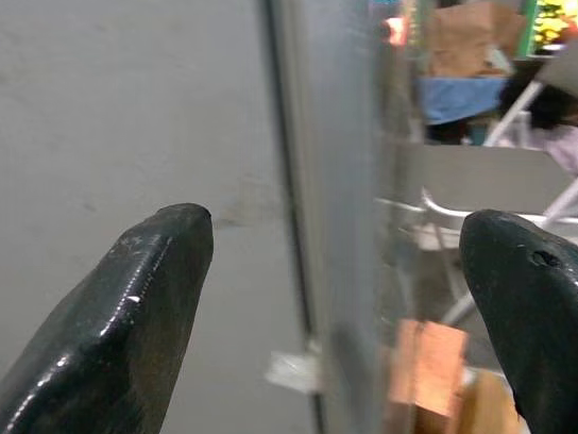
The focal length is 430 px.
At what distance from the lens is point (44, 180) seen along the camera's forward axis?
0.274 m

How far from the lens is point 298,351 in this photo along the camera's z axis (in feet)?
0.898

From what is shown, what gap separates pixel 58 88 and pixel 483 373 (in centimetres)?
101.7

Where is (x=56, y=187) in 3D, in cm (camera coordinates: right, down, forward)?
(-14.4, -1.8, 27.3)

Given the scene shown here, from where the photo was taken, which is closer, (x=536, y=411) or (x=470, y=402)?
(x=536, y=411)

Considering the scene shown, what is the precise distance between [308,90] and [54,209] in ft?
0.641

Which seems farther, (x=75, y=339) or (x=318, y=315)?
(x=318, y=315)

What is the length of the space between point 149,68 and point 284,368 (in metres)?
0.198

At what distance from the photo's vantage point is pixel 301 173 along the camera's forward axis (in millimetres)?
205

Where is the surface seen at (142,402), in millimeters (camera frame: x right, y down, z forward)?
(-23, 29, 69)

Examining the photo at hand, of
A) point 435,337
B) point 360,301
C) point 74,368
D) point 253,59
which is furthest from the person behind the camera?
point 435,337

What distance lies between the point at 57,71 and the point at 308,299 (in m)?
0.179

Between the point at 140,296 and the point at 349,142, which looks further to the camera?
the point at 349,142

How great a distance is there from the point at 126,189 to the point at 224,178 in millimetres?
68

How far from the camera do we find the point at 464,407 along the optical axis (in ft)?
2.797

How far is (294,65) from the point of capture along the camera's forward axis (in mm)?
178

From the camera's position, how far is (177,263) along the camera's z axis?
0.260 ft

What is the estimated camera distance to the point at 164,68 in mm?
200

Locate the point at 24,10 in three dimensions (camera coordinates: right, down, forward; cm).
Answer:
(-12.7, -10.0, 21.0)

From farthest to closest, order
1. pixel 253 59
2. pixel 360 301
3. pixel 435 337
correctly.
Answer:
pixel 435 337 → pixel 360 301 → pixel 253 59

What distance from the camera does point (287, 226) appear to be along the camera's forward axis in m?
0.224

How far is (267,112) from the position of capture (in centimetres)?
19.3

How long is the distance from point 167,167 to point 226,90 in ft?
0.196
